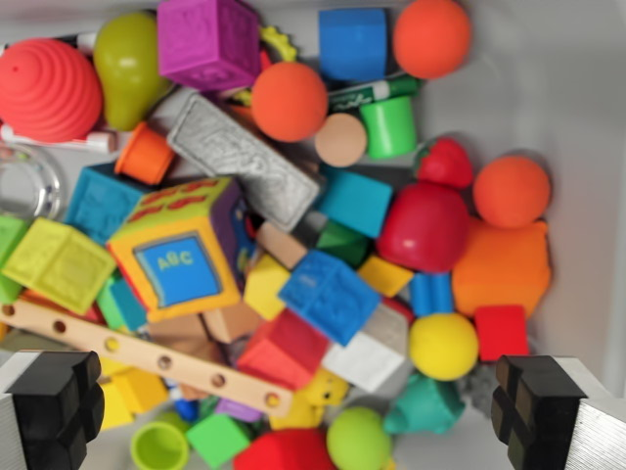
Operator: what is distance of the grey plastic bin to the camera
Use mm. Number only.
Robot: 392
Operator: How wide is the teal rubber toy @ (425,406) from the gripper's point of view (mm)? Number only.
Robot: 67
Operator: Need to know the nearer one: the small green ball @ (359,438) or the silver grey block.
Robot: silver grey block
